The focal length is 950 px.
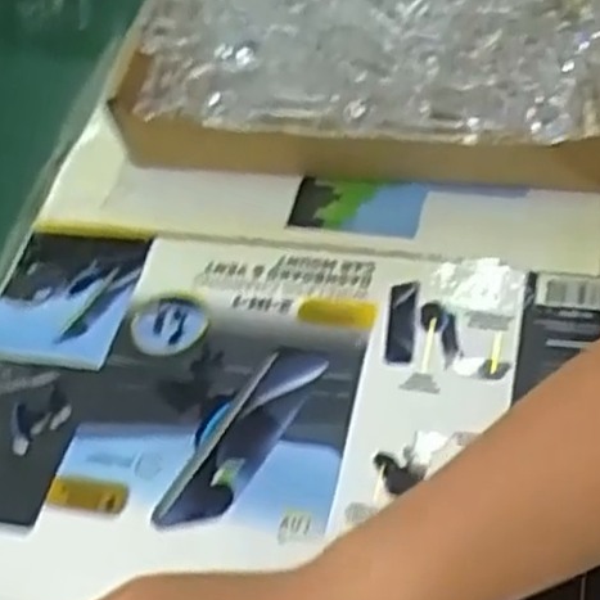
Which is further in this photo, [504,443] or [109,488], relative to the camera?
[109,488]

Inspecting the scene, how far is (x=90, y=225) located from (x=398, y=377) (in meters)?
0.223

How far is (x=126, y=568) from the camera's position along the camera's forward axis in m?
0.445

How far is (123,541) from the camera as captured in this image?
45.2cm

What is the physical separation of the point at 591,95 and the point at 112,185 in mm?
296

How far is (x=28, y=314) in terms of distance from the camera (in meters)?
0.542

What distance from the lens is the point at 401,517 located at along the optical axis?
360 mm

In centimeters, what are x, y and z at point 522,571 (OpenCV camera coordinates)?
(8.5, 10.3, 35.3)

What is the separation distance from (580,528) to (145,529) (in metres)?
0.204

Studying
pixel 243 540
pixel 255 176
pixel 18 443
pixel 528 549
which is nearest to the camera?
pixel 528 549

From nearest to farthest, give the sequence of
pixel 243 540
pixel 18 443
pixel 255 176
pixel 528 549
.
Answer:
pixel 528 549
pixel 243 540
pixel 18 443
pixel 255 176

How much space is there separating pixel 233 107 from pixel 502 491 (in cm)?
27.4

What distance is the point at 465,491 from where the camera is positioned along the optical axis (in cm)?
36.6

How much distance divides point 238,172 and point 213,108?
0.054m

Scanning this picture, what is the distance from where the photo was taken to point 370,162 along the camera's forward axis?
53.3 cm

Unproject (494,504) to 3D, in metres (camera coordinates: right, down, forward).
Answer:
(0.076, 0.080, 0.364)

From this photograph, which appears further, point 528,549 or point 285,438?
point 285,438

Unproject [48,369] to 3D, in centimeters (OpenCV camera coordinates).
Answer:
(-13.4, 3.7, 52.1)

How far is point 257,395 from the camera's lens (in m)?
0.491

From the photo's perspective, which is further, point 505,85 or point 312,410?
point 505,85

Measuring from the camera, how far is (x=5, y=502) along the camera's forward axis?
0.479 metres

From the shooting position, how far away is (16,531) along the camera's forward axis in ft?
1.533

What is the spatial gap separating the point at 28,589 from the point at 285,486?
0.408 ft
